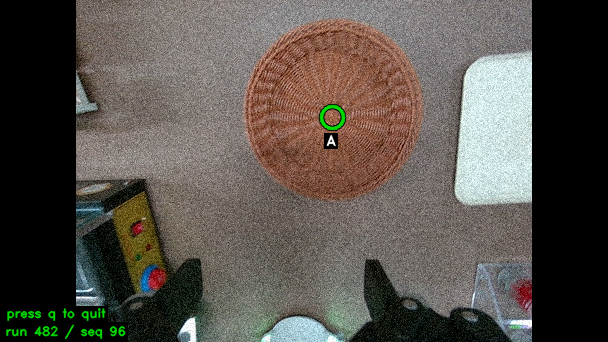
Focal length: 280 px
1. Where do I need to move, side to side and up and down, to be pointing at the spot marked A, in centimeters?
6.3cm to the right / 9.7cm up.
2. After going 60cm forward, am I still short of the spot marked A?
No.
